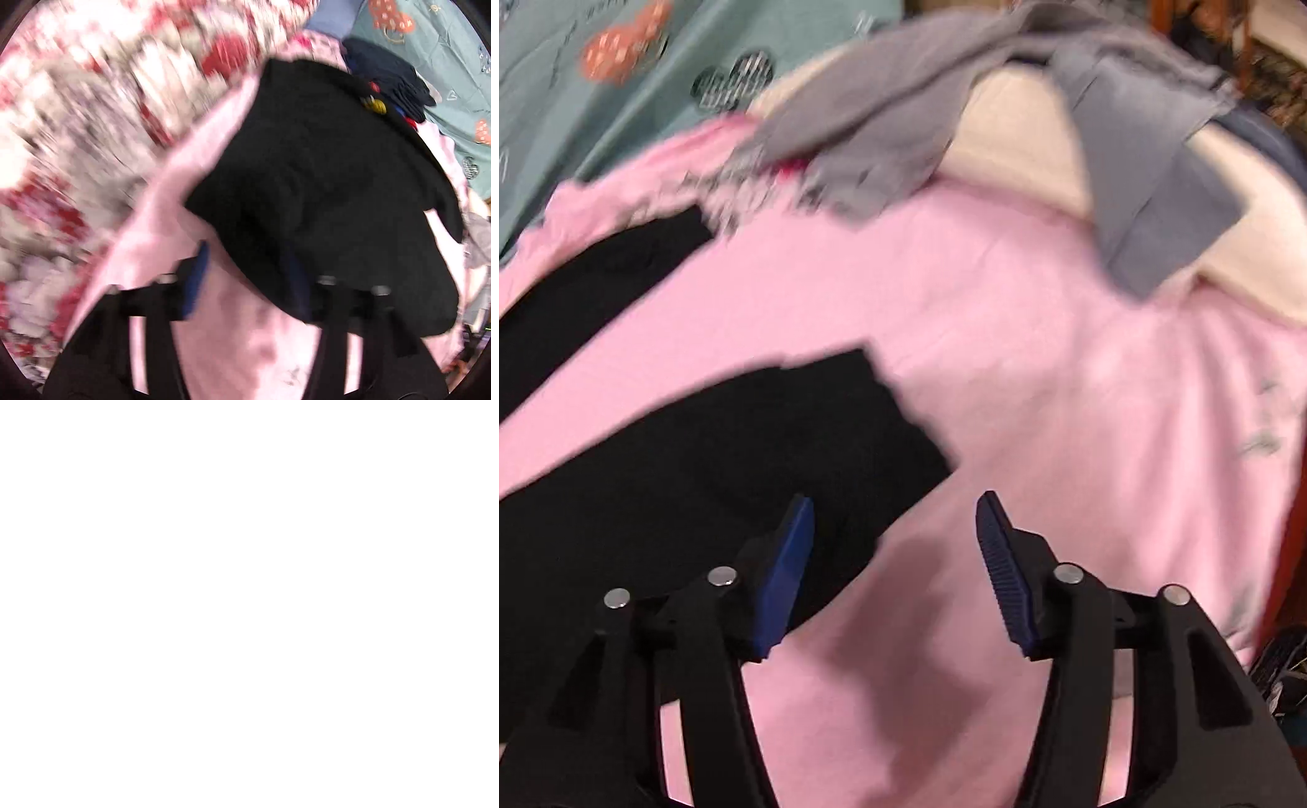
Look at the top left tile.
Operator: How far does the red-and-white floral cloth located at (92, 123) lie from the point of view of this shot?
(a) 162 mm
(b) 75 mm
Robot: b
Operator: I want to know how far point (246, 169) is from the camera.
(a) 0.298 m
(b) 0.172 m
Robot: b
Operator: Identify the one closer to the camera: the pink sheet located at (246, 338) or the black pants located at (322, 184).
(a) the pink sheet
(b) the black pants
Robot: a
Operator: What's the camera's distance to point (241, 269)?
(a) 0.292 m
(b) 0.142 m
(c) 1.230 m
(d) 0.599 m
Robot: b
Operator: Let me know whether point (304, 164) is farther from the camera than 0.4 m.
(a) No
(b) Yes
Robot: a
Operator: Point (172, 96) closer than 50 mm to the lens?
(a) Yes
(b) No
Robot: b
